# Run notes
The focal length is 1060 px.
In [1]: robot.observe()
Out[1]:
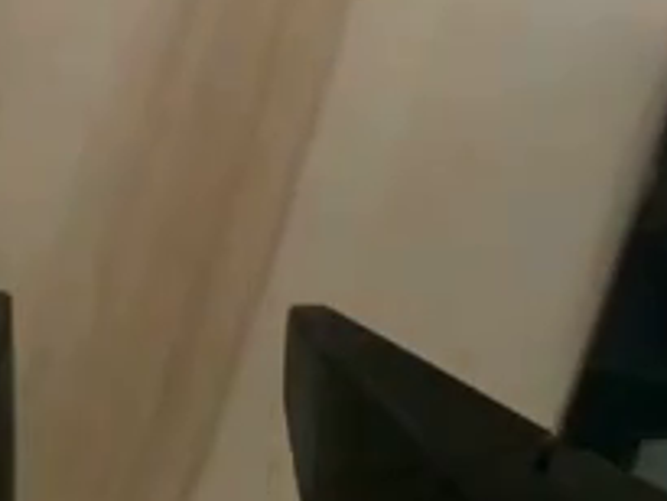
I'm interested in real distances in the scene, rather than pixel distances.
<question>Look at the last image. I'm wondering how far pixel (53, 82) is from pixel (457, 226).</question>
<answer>0.072 metres</answer>
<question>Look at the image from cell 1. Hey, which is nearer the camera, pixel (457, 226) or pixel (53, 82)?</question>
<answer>Pixel (53, 82) is closer.</answer>
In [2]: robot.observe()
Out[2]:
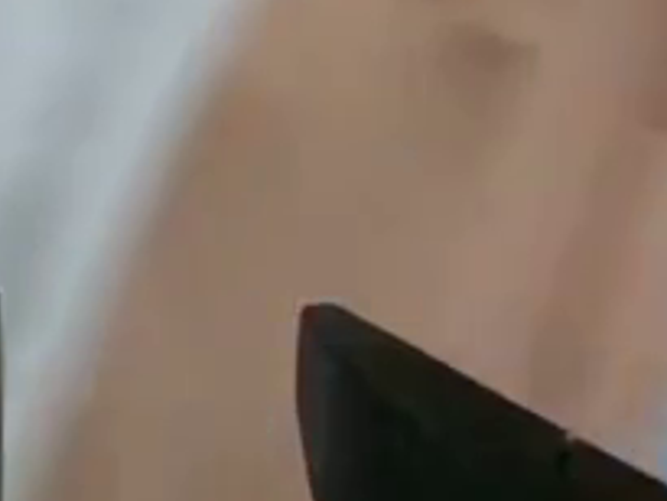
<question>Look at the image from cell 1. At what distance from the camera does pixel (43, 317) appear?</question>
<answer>It's about 0.139 metres away.</answer>
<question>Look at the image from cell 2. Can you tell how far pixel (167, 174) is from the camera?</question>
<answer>Depth: 0.236 metres.</answer>
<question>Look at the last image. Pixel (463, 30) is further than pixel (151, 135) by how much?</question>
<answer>0.041 metres, approximately.</answer>
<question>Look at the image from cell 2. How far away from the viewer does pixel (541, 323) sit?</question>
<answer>It's roughly 0.281 metres from the lens.</answer>
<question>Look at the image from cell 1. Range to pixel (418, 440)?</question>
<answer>I'd say 0.081 metres.</answer>
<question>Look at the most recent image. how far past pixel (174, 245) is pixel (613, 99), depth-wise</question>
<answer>Pixel (613, 99) is 0.058 metres farther back.</answer>
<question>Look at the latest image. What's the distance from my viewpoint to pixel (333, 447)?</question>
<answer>About 0.099 metres.</answer>
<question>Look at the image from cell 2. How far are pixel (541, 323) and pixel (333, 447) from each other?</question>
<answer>0.188 metres</answer>
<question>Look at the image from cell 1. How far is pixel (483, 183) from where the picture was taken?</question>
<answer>The depth is 0.176 metres.</answer>
